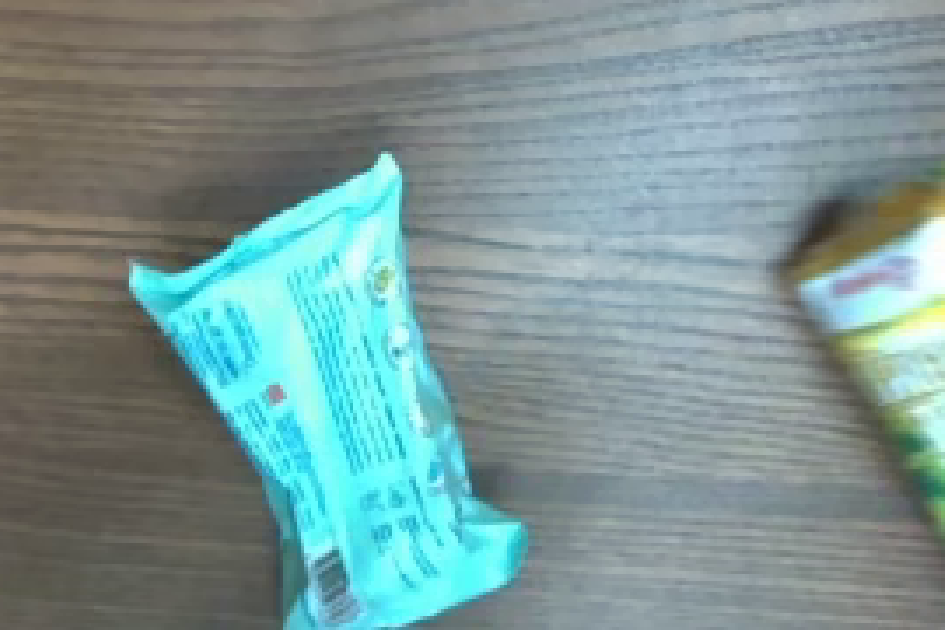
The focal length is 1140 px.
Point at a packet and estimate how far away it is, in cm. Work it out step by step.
Position in the image: (285, 320)
Endpoints: (263, 224), (426, 618)
Apparent size = sqrt((426 - 263)**2 + (618 - 224)**2) = 426 px
Actual size ~ 11.9 cm
Distance = focal length * actual size / apparent size = 1140 * 11.9 / 426 = 31.8 cm
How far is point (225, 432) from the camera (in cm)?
34.6
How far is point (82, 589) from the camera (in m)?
0.346
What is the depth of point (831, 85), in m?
0.343
